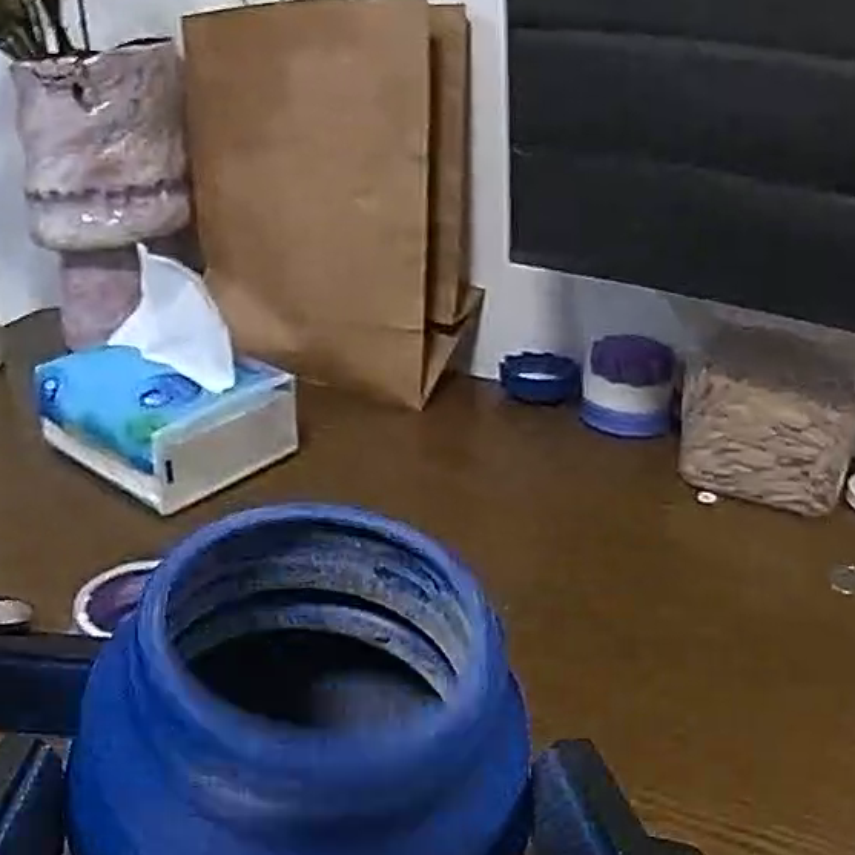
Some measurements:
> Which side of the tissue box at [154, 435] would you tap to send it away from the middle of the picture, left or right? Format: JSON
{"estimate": "right"}
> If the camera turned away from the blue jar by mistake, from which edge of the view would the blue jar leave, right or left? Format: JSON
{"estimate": "left"}
